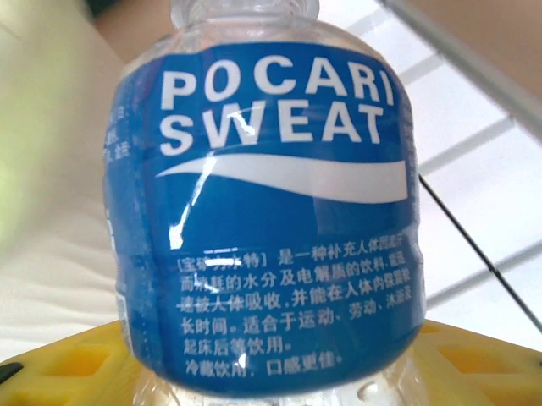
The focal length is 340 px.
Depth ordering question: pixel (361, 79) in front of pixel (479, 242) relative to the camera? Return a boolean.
true

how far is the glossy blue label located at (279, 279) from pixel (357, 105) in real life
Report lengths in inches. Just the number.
1.4

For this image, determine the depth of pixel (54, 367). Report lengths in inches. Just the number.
2.5

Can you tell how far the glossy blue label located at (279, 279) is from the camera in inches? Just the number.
2.2

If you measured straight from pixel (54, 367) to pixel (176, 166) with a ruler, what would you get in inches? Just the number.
1.8

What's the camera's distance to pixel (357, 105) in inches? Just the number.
2.5

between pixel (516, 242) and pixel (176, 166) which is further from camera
pixel (516, 242)

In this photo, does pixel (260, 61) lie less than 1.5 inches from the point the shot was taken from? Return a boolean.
false

